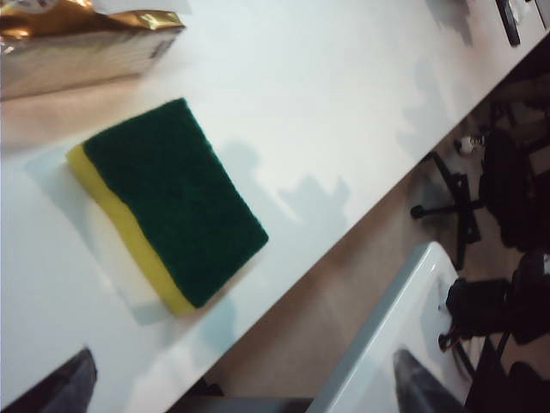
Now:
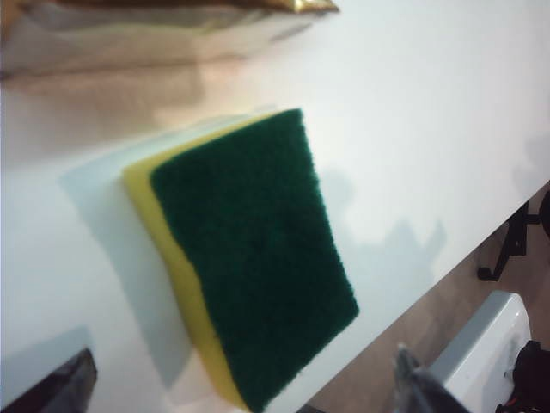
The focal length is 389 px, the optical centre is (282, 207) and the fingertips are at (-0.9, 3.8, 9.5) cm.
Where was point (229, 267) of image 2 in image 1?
[155, 207]
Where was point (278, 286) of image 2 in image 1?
[197, 220]
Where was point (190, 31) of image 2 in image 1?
[86, 51]
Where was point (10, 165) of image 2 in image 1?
out of view
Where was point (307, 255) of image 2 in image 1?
[215, 199]
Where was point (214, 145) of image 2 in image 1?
[124, 124]
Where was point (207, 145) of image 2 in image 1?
[120, 125]
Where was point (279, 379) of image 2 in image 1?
[213, 285]
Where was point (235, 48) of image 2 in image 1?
[126, 66]
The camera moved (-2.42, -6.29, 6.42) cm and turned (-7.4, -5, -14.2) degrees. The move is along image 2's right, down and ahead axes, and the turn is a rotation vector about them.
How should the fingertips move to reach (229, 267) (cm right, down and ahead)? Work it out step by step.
In image 1: (155, 207)
Lens distortion: small
Corrected for the turn = (155, 207) rotated by (7.4, 5, 14.2) degrees = (200, 131)
Disparity in y = 131 − 267 = -136 px
Pixels from centre = 131 − 207 = -76 px
Depth = (focal length × move down − pixels from centre × move ahead) ÷ disparity = (389 × (-6.29) − (-76) × 6.42) ÷ (-136) = (-2446.81 − (-487.92)) ÷ (-136) = -1958.89 ÷ (-136) = 14.4 cm
Right of the camera = (x − centre x) × depth ÷ focal length = (229 − 282) × 14.4 ÷ 389 = -2.0 cm
Down from the camera = (y − centre y) × depth ÷ focal length = (267 − 207) × 14.4 ÷ 389 = 2.2 cm
From the fingertips = (right, down, depth) − fingertips = (-2.0, 2.2, 14.4) − (-0.9, 3.8, 9.5) = (-1.1, -1.6, 4.9) cm
If I closed now, would that point be between the fingertips? no
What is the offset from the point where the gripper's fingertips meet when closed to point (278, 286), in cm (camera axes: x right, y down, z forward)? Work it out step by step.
In image 1: (197, 220)
Lens distortion: small
Corrected for the turn = (197, 220) rotated by (7.4, 5, 14.2) degrees = (237, 153)
Disparity in y = 153 − 286 = -133 px
Pixels from centre = 153 − 207 = -54 px
Depth = (focal length × move down − pixels from centre × move ahead) ÷ disparity = (389 × (-6.29) − (-54) × 6.42) ÷ (-133) = (-2446.81 − (-346.68)) ÷ (-133) = -2100.13 ÷ (-133) = 15.8 cm
Right of the camera = (x − centre x) × depth ÷ focal length = (278 − 282) × 15.8 ÷ 389 = -0.2 cm
Down from the camera = (y − centre y) × depth ÷ focal length = (286 − 207) × 15.8 ÷ 389 = 3.2 cm
From the fingertips = (right, down, depth) − fingertips = (-0.2, 3.2, 15.8) − (-0.9, 3.8, 9.5) = (0.7, -0.6, 6.3) cm
If I closed now, would that point be between the fingertips? no
